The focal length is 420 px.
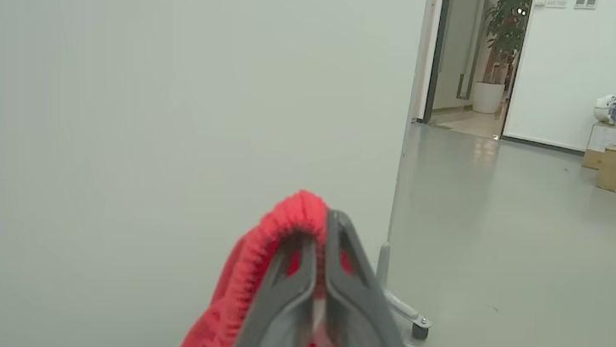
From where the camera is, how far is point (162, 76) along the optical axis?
2.074 feet

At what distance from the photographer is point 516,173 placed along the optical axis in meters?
2.953

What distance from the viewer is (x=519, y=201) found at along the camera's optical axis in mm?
2383

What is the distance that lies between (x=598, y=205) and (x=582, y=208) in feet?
0.563

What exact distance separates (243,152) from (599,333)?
130.5 centimetres

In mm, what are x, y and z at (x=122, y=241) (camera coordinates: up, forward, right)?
(-109, 650, -297)

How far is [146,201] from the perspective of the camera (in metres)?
0.663

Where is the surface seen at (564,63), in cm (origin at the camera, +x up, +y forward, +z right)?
(92.0, 348.9, 215.4)

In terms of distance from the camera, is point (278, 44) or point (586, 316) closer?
point (278, 44)

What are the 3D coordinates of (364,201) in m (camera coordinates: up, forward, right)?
(-0.074, 1.078, 0.147)

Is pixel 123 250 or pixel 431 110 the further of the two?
pixel 431 110

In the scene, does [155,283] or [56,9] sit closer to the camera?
[56,9]

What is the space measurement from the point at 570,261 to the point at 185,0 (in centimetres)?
183.8

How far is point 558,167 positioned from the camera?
317.3 cm

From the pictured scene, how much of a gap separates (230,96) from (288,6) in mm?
195

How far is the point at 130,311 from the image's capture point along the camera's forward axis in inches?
27.14

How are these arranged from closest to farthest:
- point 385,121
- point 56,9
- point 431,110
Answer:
1. point 56,9
2. point 385,121
3. point 431,110

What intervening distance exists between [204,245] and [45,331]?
283 mm

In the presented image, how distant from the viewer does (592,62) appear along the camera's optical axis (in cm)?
333.2

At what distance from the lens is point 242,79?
730 millimetres

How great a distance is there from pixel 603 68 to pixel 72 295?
3931 millimetres

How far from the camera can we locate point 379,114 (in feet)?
3.356

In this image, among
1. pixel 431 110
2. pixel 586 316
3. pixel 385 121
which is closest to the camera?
pixel 385 121
